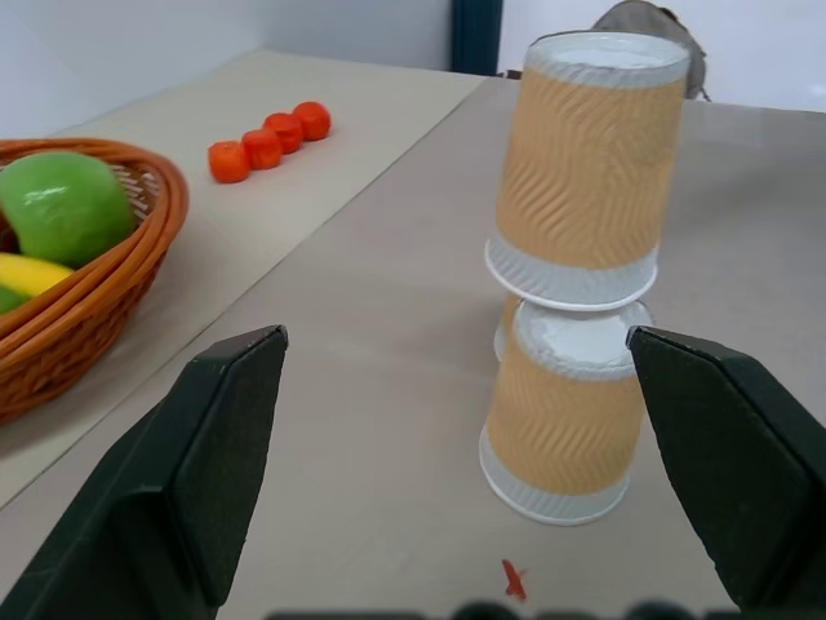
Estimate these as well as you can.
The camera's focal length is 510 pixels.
Q1. The top cup located at (584, 194) width? Answer in centimeters. Answer in JSON.
A1. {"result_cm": 5.2}

Q2. I need the length of the top cup located at (584, 194). Answer in centimeters. Answer in JSON.
A2. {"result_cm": 8.9}

